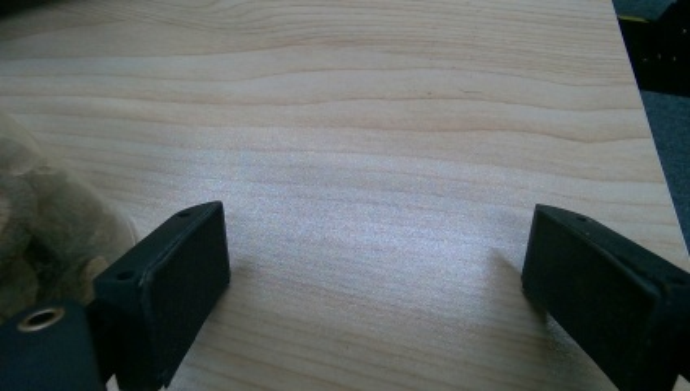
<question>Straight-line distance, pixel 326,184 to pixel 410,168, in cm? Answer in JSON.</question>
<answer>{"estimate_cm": 2.9}</answer>
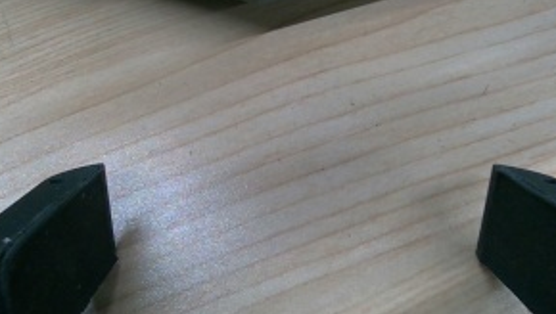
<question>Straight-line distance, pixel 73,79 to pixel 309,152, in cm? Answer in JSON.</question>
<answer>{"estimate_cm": 8.2}</answer>
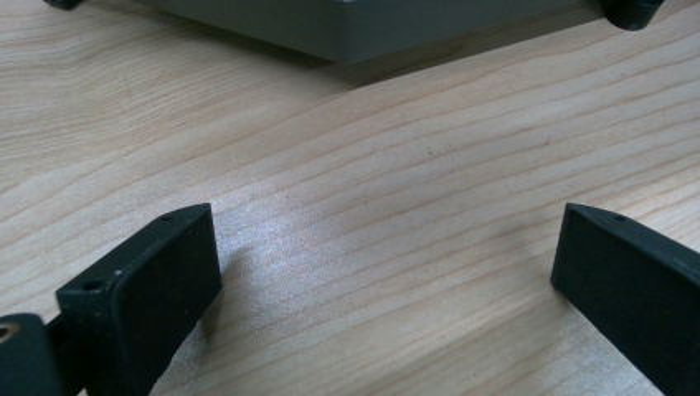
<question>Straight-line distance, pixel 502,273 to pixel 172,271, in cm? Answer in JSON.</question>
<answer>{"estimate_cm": 12.1}</answer>
